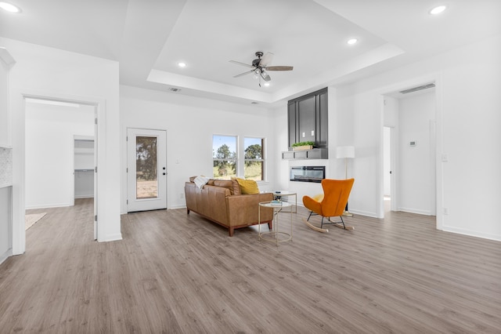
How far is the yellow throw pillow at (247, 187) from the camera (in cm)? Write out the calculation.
Opposite edges: (235, 178), (259, 193)
Real span: about 48.0 cm
Span in pixels = sqrt((259 - 235)^2 + (193 - 178)^2) = 28 px
Focal length: about 240 px
Distance from the camera = focal length * real span / span in pixels = 240 * 48.0 / 28 = 411.4 cm
